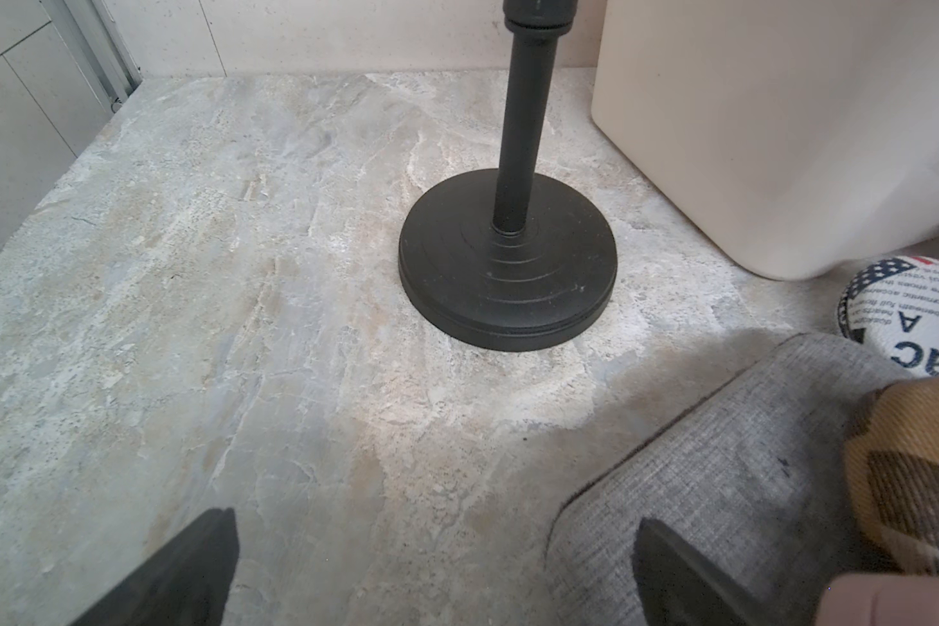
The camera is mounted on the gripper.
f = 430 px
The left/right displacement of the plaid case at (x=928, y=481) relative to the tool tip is twelve centimetres right.
